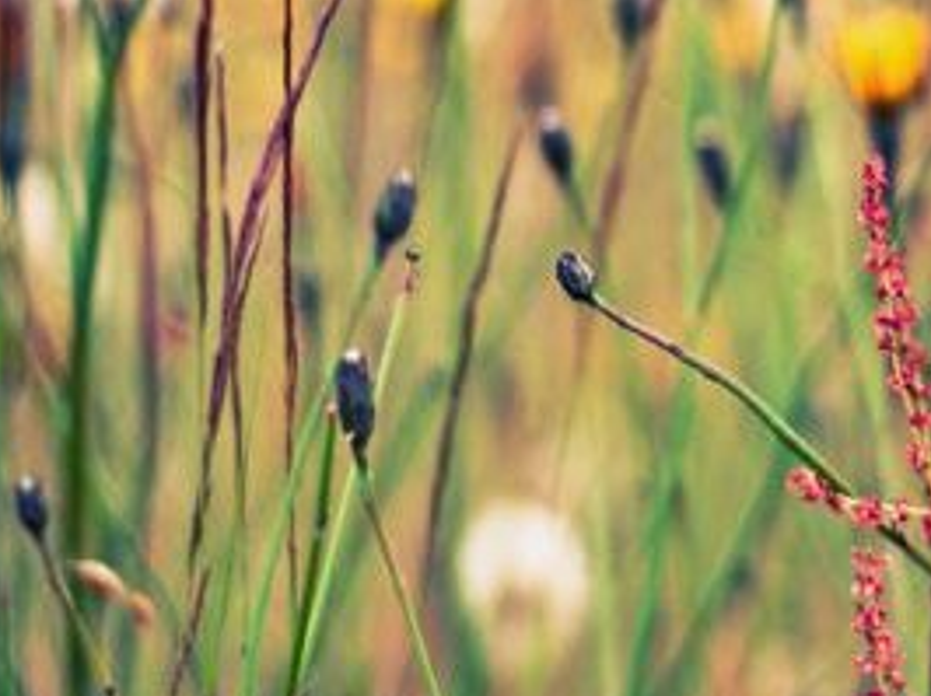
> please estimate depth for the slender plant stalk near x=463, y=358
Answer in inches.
18.5 inches
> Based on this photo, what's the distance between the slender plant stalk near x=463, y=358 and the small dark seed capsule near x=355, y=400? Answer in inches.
1.7 inches
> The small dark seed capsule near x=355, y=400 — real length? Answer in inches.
0.5 inches
